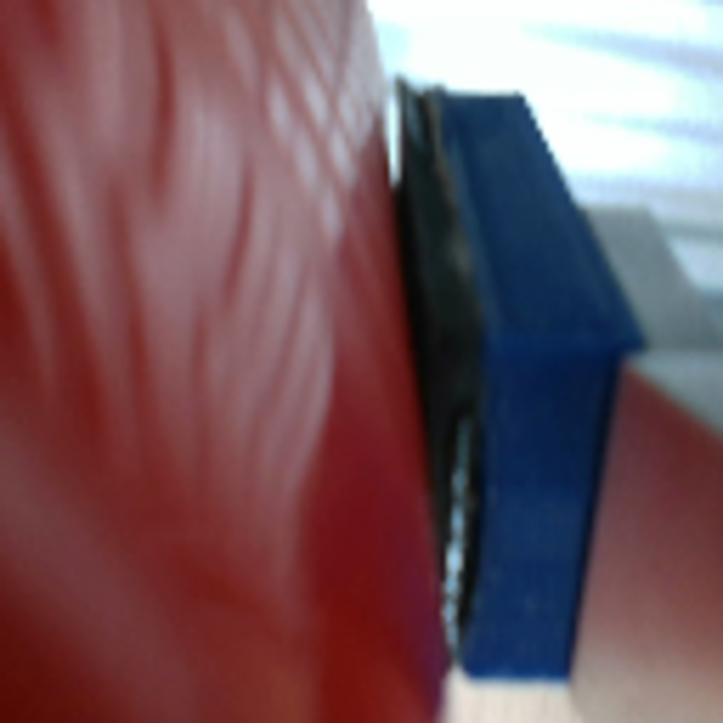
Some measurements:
Measured from the camera, the spot at pixel (686, 31) is 23.8 centimeters away.
Judging by eye, the spot at pixel (471, 48) is 22.7 centimeters from the camera.
From the lens, the spot at pixel (567, 98) is about 23.7 centimeters away.
Along the camera's viewing axis, the spot at pixel (697, 262) is 25.8 centimeters out.
Along the camera's viewing axis, the spot at pixel (697, 76) is 24.2 centimeters out.
